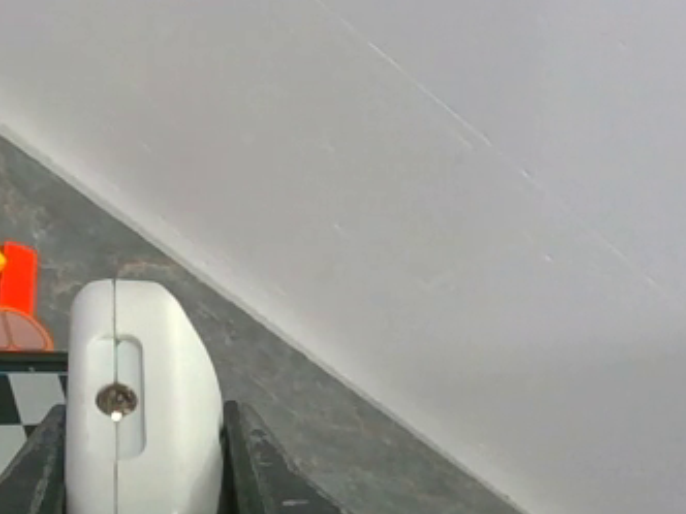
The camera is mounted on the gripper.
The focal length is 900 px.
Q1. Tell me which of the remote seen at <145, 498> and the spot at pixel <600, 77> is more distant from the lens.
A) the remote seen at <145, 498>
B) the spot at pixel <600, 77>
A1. B

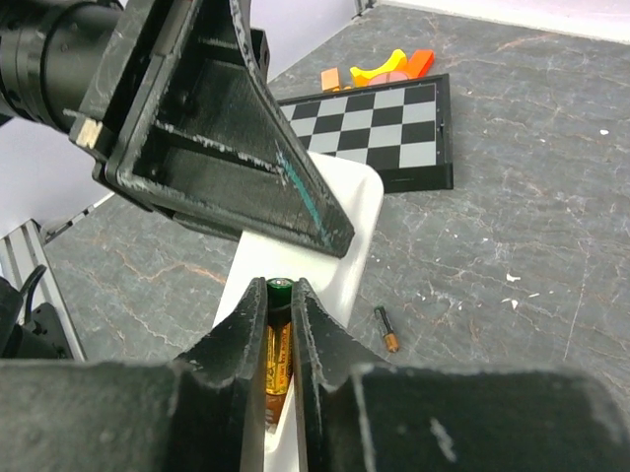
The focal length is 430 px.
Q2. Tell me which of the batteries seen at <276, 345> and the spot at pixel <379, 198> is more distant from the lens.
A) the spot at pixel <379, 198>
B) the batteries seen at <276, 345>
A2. A

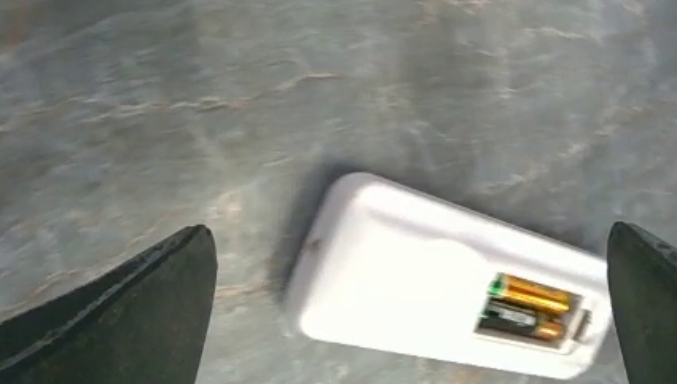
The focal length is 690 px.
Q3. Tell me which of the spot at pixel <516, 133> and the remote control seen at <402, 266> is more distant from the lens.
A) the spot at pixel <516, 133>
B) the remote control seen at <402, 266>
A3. A

